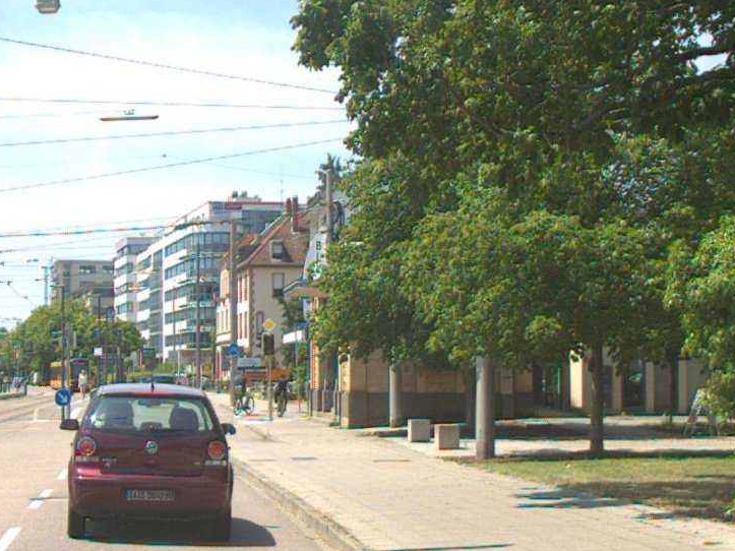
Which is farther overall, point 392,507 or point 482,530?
point 392,507

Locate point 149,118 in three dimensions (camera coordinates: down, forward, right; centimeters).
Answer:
(-440, 4790, -637)

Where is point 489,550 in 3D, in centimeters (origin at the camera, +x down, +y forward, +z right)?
(219, 1377, 101)

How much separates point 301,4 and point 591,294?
11423 millimetres

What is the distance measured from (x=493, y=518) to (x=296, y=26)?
566 cm

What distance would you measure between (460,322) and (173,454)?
15.1m

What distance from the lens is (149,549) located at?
14.9 metres

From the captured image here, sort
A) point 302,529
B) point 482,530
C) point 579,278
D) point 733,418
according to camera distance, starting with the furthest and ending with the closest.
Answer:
point 579,278 → point 302,529 → point 482,530 → point 733,418

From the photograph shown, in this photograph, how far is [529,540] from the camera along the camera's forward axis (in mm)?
14536

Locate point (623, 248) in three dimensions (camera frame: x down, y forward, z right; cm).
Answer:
(-42, 2902, 437)

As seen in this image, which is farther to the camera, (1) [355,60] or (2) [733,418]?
(1) [355,60]

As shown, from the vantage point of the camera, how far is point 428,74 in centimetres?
1824

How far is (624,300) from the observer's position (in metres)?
29.9

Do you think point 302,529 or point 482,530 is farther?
point 302,529

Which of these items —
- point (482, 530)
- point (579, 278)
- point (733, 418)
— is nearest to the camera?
point (733, 418)

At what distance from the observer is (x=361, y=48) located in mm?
18376

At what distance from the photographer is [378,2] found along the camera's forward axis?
59.6 ft

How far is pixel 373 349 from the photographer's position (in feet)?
143

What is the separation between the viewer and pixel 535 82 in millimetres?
20087

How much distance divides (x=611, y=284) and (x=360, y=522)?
1388 cm

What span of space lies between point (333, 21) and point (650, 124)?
390 cm

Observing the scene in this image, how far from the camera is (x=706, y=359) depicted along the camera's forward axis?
1341 cm

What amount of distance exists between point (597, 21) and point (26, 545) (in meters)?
7.45
